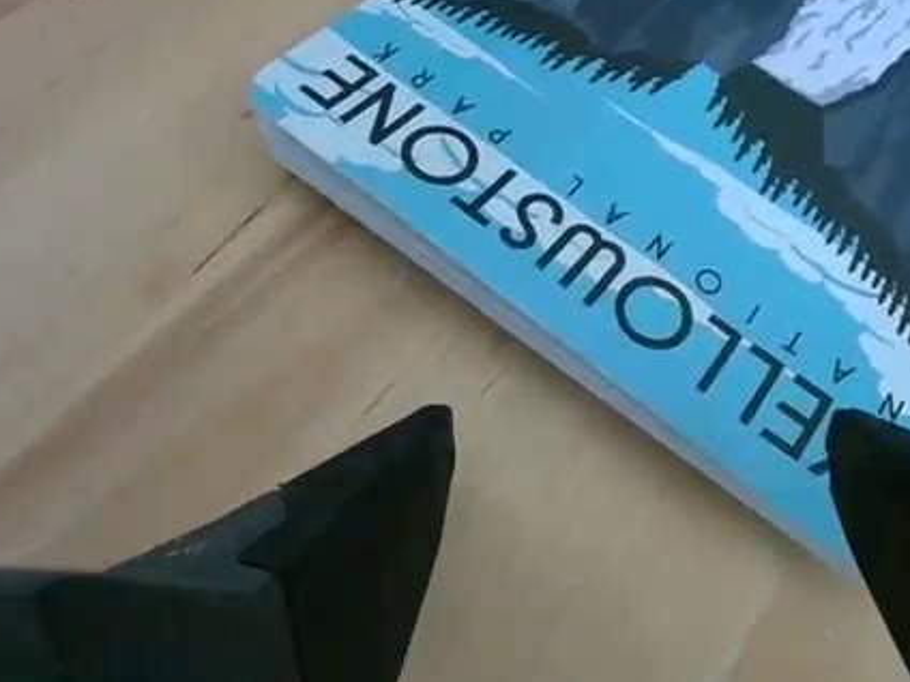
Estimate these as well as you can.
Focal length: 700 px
If the jaws kept going straight ahead, would they pass within 2 centimeters of the Yellowstone book located at [765, 200]? (Y/N)
N

How much reach is still needed along the approach axis to get level with the Yellowstone book located at [765, 200]? Measure in centimeters.
Approx. 5.4 centimeters.

